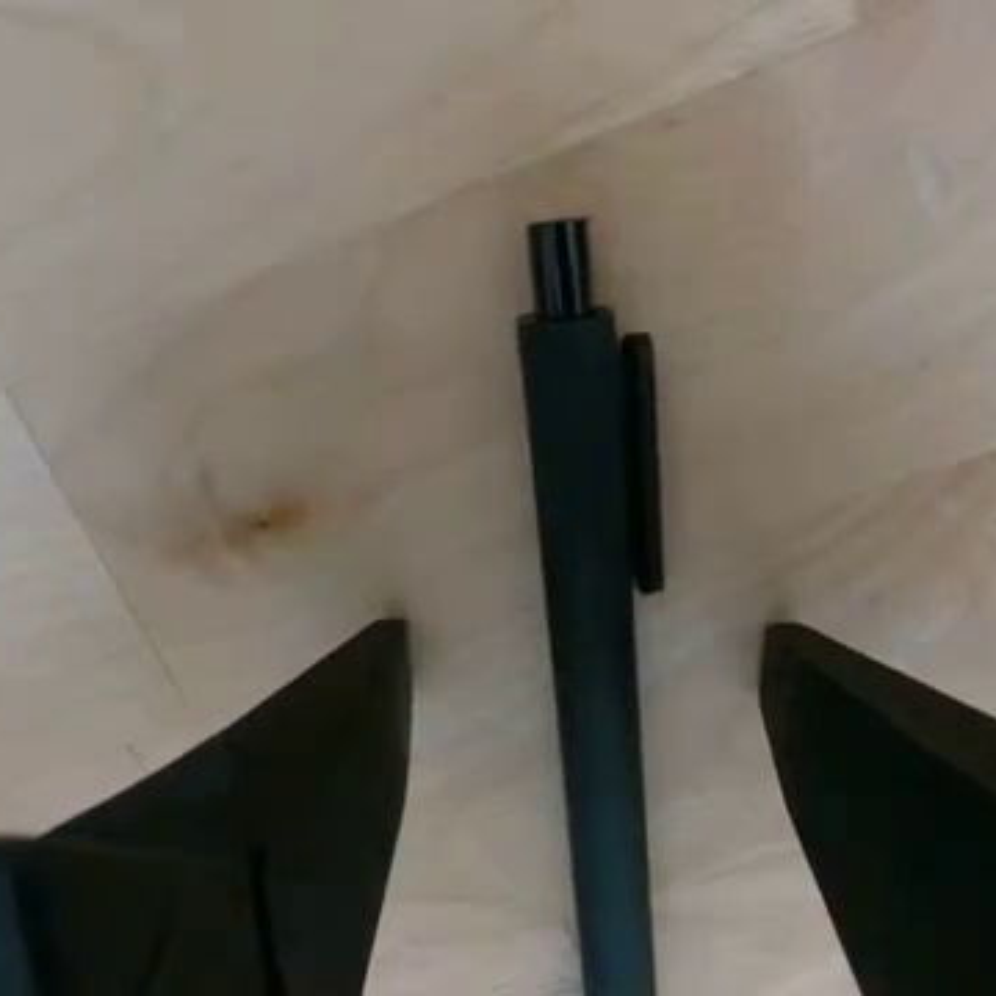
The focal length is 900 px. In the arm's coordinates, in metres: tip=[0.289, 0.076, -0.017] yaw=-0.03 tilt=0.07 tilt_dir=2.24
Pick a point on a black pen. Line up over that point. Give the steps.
Black pen: at (582, 554)
Where the gripper would land: (584, 654)
Error right in the image ≈ -0.001 m
Error up in the image ≈ 0.016 m
Image right, in the arm's axes = (cos(yaw), sin(yaw)) = (cos(-0.03), sin(-0.03)) = (1.000, -0.030)
Image up, in the arm's axes = (-sin(yaw), cos(yaw)) = (0.030, 1.000)
Move = error right * image right + error up * image up = -0.001 * (1.000, -0.030) + 0.016 * (0.030, 1.000) = (-0.001, 0.016) m
Goal = tip + move = (0.289, 0.076) + (-0.001, 0.016) = (0.288, 0.092) m
Distance to move = sqrt((-0.001)^2 + 0.016^2) = 0.016 m
Lined up to begin with (within 0.02 m)? 0.016 < 0.02, so yes
